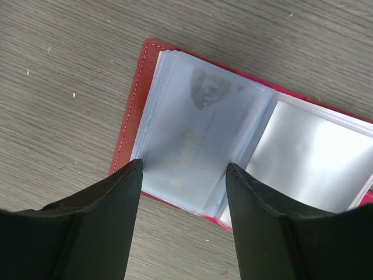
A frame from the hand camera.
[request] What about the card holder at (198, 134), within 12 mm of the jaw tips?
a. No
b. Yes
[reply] a.
